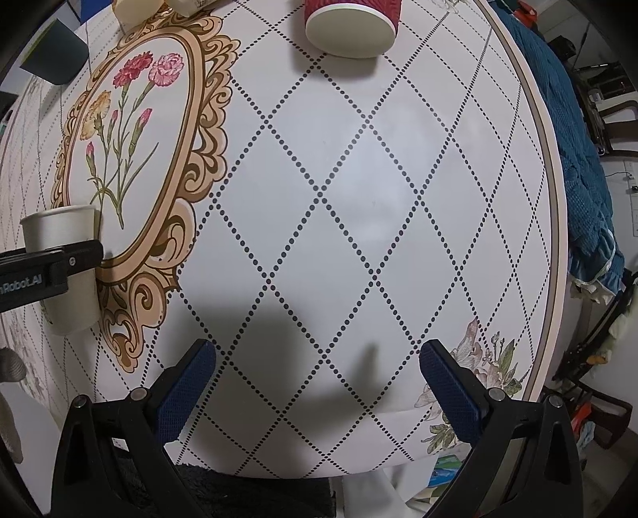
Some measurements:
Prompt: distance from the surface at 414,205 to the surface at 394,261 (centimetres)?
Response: 4.3 centimeters

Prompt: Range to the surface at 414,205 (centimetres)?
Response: 16.0 centimeters

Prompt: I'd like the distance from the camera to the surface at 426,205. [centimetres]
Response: 16.0 centimeters

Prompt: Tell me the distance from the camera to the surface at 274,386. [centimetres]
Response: 16.9 centimeters

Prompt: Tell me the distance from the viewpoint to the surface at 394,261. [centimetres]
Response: 16.2 centimeters

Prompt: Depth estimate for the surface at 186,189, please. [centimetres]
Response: 14.4 centimeters

